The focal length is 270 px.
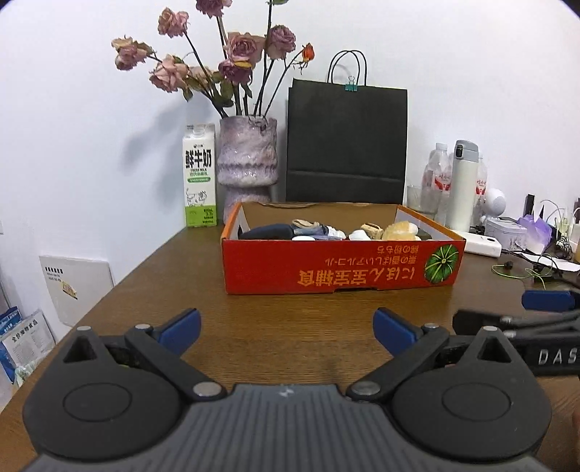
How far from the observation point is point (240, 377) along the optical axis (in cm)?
19.8

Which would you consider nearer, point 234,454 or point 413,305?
point 234,454

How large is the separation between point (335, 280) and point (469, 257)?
33.3 centimetres

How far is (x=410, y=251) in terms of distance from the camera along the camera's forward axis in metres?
0.32

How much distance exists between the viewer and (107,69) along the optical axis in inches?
21.80

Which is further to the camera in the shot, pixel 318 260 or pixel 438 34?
pixel 438 34

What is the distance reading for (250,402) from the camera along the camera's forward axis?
5.4 cm

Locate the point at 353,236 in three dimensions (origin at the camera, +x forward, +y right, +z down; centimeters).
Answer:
(38.6, 9.6, -1.0)

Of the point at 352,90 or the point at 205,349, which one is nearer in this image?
the point at 205,349

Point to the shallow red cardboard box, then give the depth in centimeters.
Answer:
(341, 263), 31.4 centimeters

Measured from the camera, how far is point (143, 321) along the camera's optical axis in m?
0.26

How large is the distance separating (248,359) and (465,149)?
582 millimetres

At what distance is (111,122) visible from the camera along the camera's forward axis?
611 mm

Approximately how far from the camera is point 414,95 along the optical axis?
0.57m

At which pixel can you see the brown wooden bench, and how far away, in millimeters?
[283, 327], 265 millimeters

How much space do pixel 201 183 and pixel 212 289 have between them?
316 mm

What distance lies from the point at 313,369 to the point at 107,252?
2.666 feet

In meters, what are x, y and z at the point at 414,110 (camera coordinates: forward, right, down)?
(0.587, 0.329, -0.344)

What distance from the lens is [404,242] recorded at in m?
0.31
